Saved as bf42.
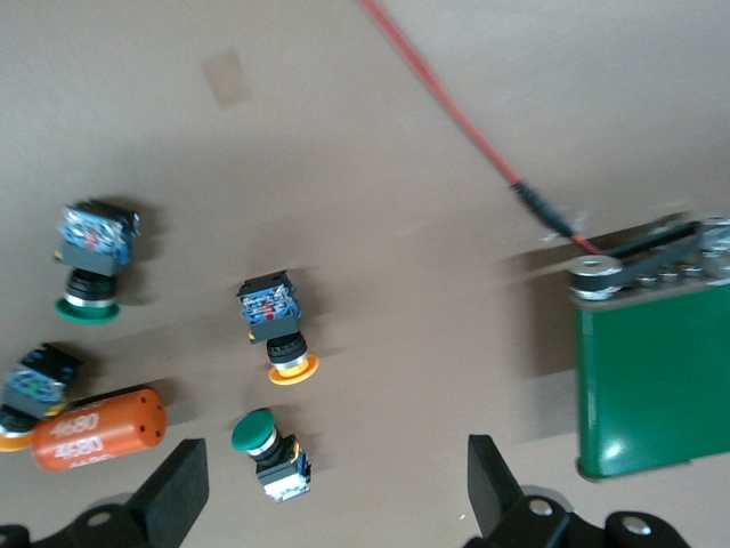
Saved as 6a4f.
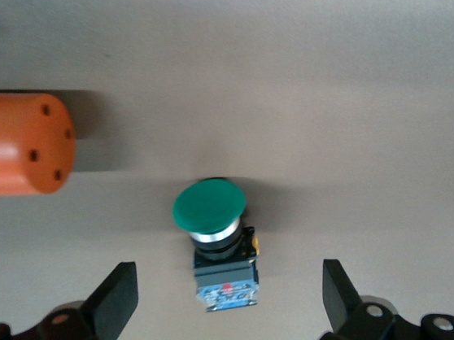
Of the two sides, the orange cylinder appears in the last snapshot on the left.
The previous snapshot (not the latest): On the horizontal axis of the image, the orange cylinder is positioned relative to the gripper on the left.
